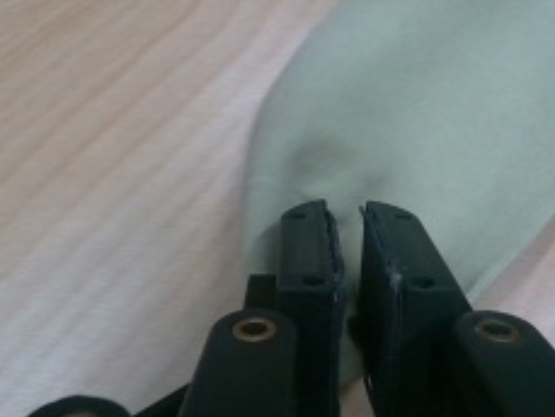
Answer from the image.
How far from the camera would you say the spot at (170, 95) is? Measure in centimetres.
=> 13.3 cm
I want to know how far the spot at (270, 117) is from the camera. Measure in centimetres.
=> 11.4 cm
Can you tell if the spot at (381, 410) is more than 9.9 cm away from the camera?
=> no
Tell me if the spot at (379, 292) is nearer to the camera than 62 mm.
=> no
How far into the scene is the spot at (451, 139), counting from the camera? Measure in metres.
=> 0.108 m
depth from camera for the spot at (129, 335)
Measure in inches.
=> 4.3 in
